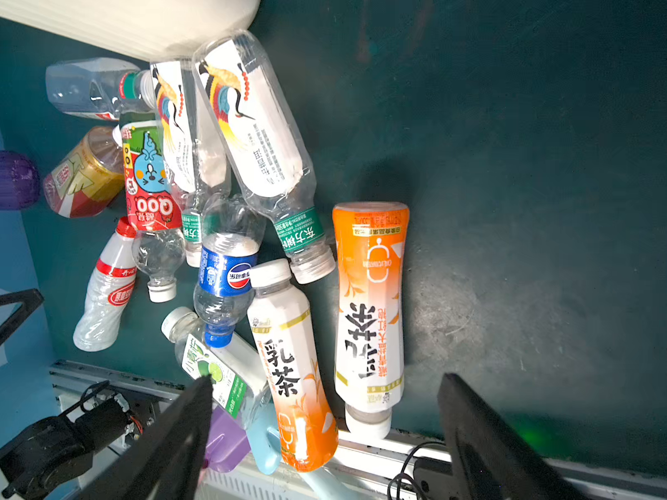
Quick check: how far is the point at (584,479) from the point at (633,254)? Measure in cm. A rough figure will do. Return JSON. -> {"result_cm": 16}
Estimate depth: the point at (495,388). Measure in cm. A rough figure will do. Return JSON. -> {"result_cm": 24}
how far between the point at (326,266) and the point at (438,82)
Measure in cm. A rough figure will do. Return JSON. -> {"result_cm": 17}
